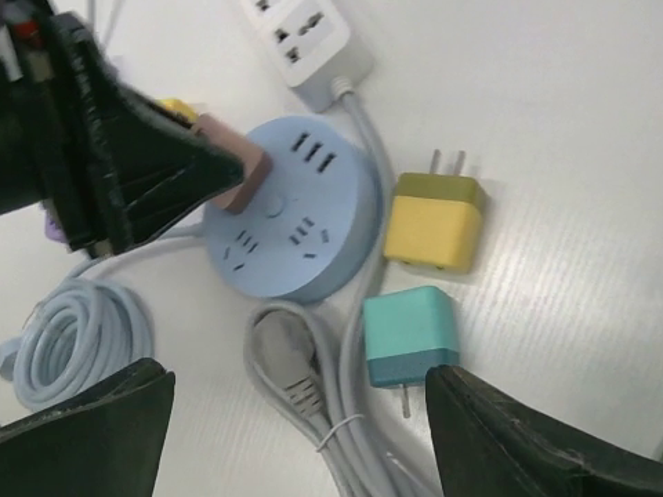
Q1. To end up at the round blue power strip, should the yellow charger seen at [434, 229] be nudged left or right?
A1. left

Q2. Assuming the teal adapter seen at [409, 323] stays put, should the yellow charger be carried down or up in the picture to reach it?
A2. down

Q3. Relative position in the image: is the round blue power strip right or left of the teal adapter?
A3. left

